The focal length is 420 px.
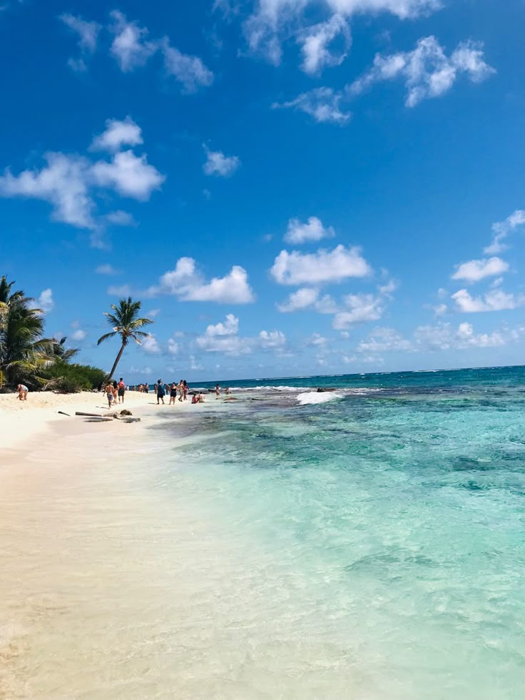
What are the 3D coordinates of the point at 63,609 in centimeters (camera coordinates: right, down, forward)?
(-185, 242, 396)

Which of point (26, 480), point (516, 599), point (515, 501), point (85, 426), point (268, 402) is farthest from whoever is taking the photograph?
point (268, 402)

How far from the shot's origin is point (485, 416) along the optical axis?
21406 mm

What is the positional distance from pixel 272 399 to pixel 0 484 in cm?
3641

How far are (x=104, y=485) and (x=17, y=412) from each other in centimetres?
1850

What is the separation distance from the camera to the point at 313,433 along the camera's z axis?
17.1 metres

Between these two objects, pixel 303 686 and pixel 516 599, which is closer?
pixel 303 686

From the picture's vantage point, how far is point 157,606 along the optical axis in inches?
163

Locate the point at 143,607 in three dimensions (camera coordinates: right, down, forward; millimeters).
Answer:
(-1150, 2493, 4109)

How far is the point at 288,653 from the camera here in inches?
135

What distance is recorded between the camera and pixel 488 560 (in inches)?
205

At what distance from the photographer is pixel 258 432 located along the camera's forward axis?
18156 mm

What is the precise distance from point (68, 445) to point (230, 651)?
1260 centimetres

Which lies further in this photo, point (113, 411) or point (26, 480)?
point (113, 411)

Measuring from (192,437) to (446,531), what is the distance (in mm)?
12016

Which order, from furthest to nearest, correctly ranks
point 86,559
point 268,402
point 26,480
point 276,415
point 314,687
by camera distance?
point 268,402 > point 276,415 > point 26,480 > point 86,559 > point 314,687

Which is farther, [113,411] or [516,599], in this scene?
[113,411]

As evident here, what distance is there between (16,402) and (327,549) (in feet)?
88.1

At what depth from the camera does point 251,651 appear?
11.3 ft

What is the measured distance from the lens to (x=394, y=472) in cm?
1001

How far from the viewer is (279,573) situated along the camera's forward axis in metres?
4.95

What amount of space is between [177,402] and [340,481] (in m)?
34.1

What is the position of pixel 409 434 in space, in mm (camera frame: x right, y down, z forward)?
(5601, 3216, 16219)
